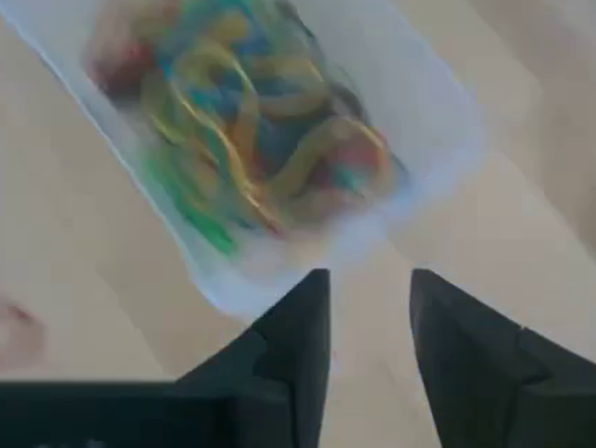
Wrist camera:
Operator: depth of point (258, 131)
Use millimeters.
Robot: I'd estimate 230 millimeters.
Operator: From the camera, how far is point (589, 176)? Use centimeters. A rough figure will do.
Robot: 27 centimeters.
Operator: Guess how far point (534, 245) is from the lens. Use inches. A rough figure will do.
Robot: That's 10 inches.
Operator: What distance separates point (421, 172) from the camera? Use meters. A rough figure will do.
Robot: It's roughly 0.27 meters from the lens.
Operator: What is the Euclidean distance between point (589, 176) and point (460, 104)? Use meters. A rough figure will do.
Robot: Looks like 0.09 meters.
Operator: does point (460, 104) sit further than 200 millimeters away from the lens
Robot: yes
